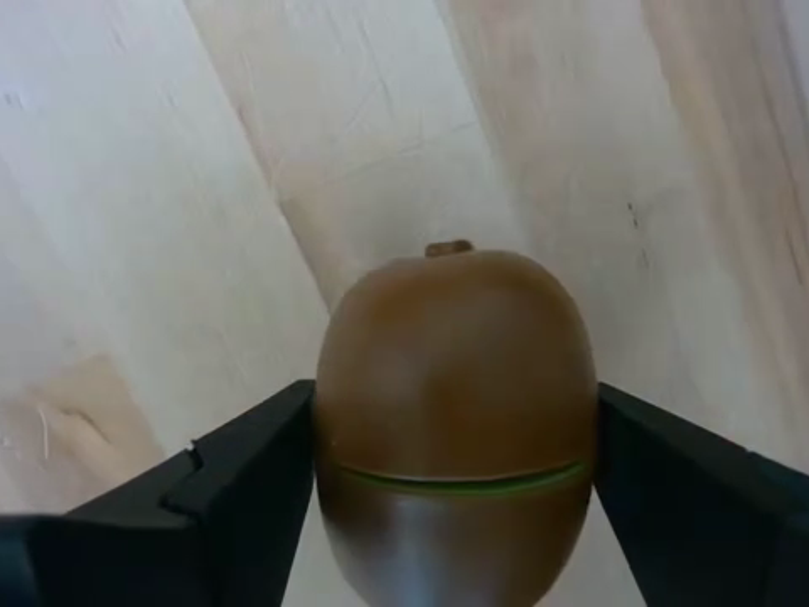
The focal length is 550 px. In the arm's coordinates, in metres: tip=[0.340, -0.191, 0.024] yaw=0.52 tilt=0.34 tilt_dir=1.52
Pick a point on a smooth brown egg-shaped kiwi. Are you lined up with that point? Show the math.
Smooth brown egg-shaped kiwi: pixel (459, 413)
Spot straight below the gripper: (453, 407)
Error right in the picture ~ -0.005 m
Error up in the picture ~ 0.004 m
Picture right, in the arm's axes = (cos(yaw), sin(yaw)) = (cos(0.52), sin(0.52)) = (0.868, 0.497)
Picture up, in the arm's axes = (-sin(yaw), cos(yaw)) = (-0.497, 0.868)
Move = error right * picture right + error up * picture up = -0.005 * (0.868, 0.497) + 0.004 * (-0.497, 0.868) = (-0.006, 0.001) m
Target = tip + move = (0.340, -0.191) + (-0.006, 0.001) = (0.334, -0.190) m
Length of the move = sqrt((-0.006)**2 + 0.001**2) = 0.006 m
Lined up (within 0.02 m)? 0.006 < 0.02, so yes
